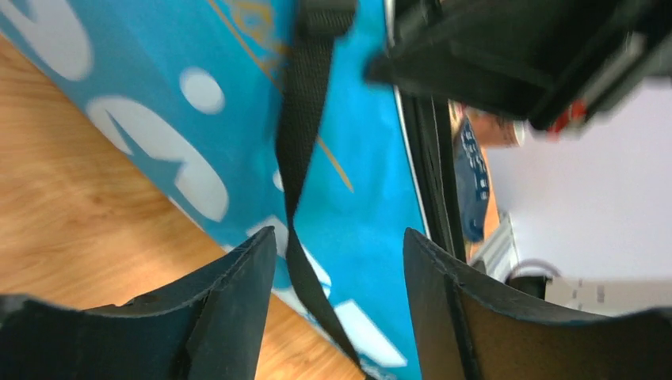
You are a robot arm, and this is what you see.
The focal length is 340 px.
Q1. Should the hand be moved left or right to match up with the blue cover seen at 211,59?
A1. left

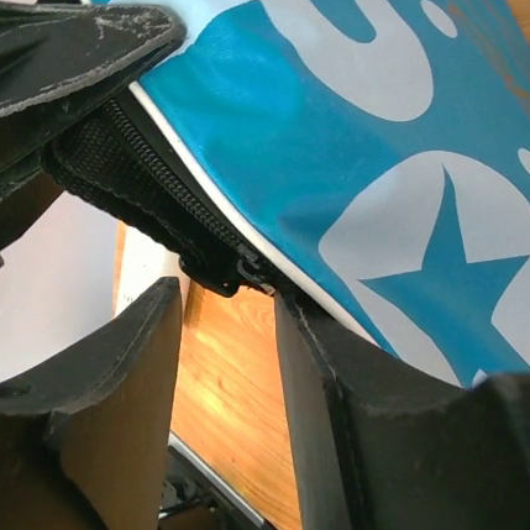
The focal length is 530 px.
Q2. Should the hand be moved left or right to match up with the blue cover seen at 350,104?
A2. right

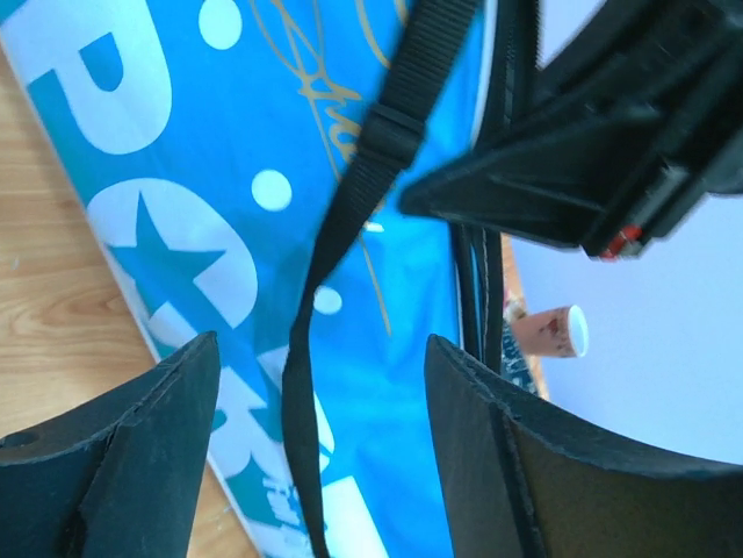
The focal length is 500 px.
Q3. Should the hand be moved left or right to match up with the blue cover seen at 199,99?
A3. left

